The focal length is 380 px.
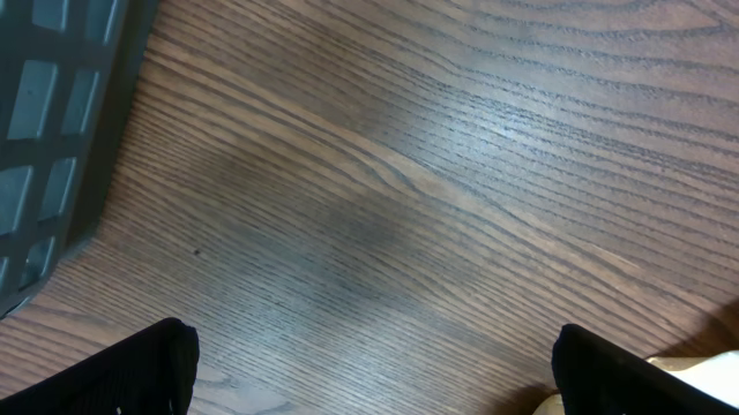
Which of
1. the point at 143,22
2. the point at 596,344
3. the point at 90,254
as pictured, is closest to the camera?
the point at 596,344

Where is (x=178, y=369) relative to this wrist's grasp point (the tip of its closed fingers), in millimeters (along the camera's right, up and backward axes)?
(-47, -6, 3)

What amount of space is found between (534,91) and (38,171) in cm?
21.3

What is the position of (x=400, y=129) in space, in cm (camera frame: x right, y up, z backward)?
(1.4, 4.1, -19.2)

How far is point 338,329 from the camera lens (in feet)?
0.707

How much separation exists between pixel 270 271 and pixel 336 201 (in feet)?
0.181

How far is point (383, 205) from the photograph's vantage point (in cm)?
20.0

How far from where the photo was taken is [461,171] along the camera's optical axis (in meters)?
0.195

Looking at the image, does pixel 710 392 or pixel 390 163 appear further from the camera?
pixel 710 392

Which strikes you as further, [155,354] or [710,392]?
[710,392]

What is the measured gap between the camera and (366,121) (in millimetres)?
192

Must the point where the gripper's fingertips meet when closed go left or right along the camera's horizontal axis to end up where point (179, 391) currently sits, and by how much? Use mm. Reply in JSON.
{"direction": "left", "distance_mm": 47}

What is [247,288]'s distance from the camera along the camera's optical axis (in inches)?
8.36

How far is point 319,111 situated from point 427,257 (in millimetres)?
97

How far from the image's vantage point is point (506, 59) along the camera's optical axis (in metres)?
0.184

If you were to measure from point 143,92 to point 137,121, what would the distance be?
0.050ft

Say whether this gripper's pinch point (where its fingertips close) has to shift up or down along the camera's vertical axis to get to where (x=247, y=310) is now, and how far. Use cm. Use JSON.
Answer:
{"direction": "down", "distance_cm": 2.5}

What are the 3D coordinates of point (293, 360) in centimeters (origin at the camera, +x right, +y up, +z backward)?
(-4.6, -8.9, -22.1)

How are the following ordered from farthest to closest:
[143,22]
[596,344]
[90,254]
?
[90,254], [143,22], [596,344]

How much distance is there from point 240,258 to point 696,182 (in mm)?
246

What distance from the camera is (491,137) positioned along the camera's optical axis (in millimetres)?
192

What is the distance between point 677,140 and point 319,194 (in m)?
0.186

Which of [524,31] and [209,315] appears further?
[209,315]

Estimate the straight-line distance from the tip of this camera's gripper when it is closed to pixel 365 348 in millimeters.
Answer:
131

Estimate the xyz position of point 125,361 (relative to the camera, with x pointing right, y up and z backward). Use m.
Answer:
(-0.048, -0.030, -0.072)

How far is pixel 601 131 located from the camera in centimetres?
18.9

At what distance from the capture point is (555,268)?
0.671 feet
